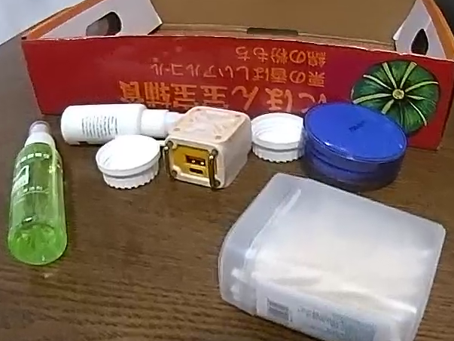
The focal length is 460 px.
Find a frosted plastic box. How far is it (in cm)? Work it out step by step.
Position in the image: (319, 260)
Edge pixels: (230, 229), (427, 298)
Apparent span = √((427 - 230)² + (298 - 229)²) = 209 px
Physical span ≈ 8.2 cm
Depth = focal length × physical span / apparent span = 460 × 8.2 / 209 = 18.0 cm
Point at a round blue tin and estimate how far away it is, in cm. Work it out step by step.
Position in the image: (353, 148)
Edge pixels: (304, 133), (401, 160)
Apparent span = √((401 - 304)² + (160 - 133)²) = 101 px
Physical span ≈ 5.8 cm
Depth = focal length × physical span / apparent span = 460 × 5.8 / 101 = 26.4 cm
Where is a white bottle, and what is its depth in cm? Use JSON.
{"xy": [85, 124], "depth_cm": 29.7}
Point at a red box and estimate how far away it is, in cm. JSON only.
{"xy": [257, 46], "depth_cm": 28.2}
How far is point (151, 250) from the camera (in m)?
0.236
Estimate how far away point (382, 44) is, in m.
0.473
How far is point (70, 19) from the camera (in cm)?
36.2
